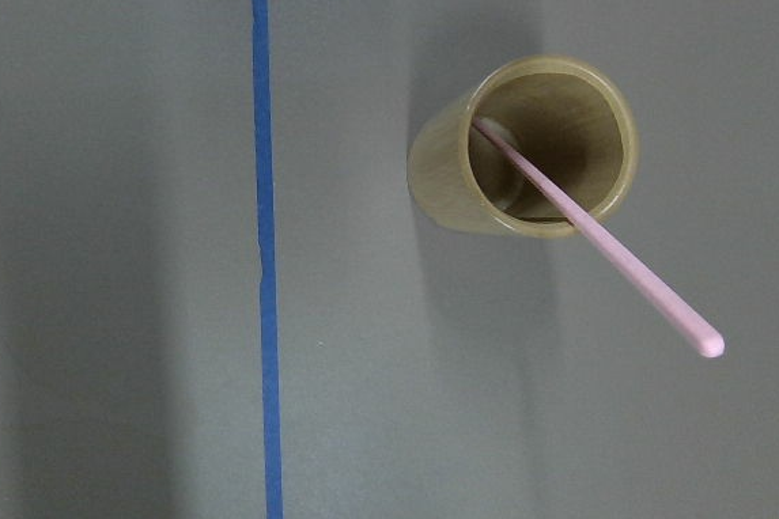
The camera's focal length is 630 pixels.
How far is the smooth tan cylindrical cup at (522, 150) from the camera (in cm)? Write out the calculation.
Real span ≈ 7.8 cm
Opposite edges: (518, 234), (528, 57)
Span in the image = sqrt((528 - 518)^2 + (234 - 57)^2) = 177 px
Depth = focal length * real span / span in the image = 630 * 7.8 / 177 = 27.8 cm
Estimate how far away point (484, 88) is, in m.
0.271
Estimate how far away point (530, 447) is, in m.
0.410
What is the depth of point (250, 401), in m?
0.390
